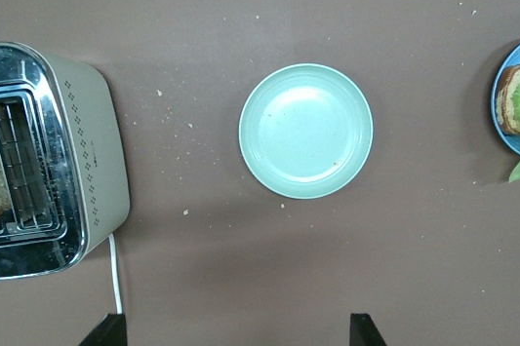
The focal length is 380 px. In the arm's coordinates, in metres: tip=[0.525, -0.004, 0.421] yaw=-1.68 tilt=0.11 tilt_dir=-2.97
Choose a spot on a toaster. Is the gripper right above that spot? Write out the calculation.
Toaster: at (42, 105)
Where the gripper would land: (248, 168)
Gap right in the image: about -0.205 m
Gap up in the image: about 0.095 m
Image right, in the arm's axes = (cos(yaw), sin(yaw)) = (cos(-1.68), sin(-1.68)) = (-0.109, -0.994)
Image up, in the arm's axes = (-sin(yaw), cos(yaw)) = (0.994, -0.109)
Move = gap right * image right + gap up * image up = -0.205 * (-0.109, -0.994) + 0.095 * (0.994, -0.109) = (0.117, 0.193) m
New position = tip + move = (0.525, -0.004) + (0.117, 0.193) = (0.642, 0.189) m
Length of the move = sqrt(0.117^2 + 0.193^2) = 0.226 m
Lined up (within 0.02 m)? 0.226 >= 0.02, so no
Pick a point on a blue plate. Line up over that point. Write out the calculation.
Blue plate: at (306, 121)
Where the gripper would land: (248, 168)
Gap right in the image: about 0.089 m
Gap up in the image: about 0.066 m
Image right, in the arm's axes = (cos(yaw), sin(yaw)) = (cos(-1.68), sin(-1.68)) = (-0.109, -0.994)
Image up, in the arm's axes = (-sin(yaw), cos(yaw)) = (0.994, -0.109)
Move = gap right * image right + gap up * image up = 0.089 * (-0.109, -0.994) + 0.066 * (0.994, -0.109) = (0.056, -0.096) m
New position = tip + move = (0.525, -0.004) + (0.056, -0.096) = (0.581, -0.100) m
Length of the move = sqrt(0.056^2 + (-0.096)^2) = 0.111 m
Lined up before moving (within 0.02 m)? 0.111 >= 0.02, so no
